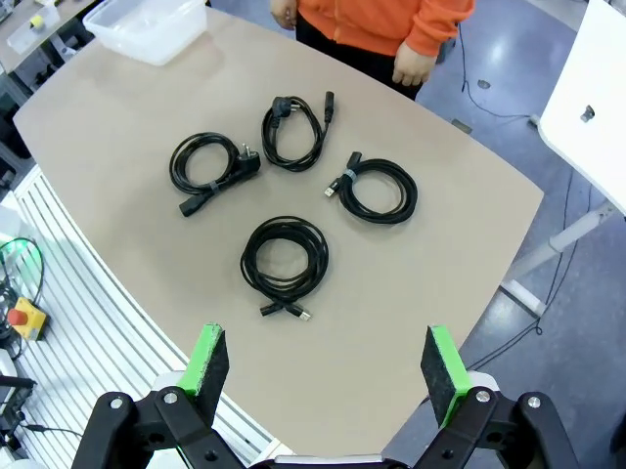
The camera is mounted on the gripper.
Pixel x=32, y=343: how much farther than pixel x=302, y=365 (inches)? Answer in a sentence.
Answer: My estimate is 6.4 inches.
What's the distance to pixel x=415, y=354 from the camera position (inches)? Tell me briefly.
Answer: Close to 18.7 inches.
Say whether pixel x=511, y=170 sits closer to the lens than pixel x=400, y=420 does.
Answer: Nope.
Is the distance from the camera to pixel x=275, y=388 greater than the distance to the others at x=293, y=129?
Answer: Nope.
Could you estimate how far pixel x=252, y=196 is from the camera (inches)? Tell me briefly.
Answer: Close to 22.4 inches.
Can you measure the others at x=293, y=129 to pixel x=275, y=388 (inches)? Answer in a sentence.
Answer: It comes to 17.1 inches.
